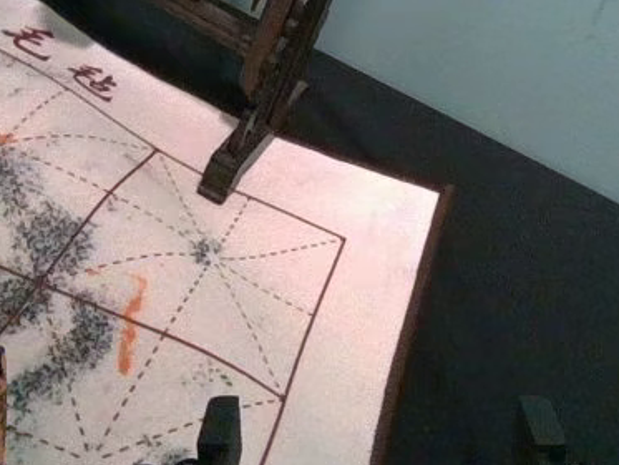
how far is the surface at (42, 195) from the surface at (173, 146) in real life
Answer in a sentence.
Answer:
The surface at (42, 195) lies at a distance from the surface at (173, 146) of about 7.3 cm.
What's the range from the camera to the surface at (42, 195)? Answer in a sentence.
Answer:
The surface at (42, 195) sits 26.8 cm from the camera.
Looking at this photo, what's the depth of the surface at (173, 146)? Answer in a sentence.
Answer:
Seen from the camera, the surface at (173, 146) lies at a depth of 32.2 cm.
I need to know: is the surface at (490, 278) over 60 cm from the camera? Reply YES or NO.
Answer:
NO.
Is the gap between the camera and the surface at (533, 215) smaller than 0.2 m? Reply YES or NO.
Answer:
NO.
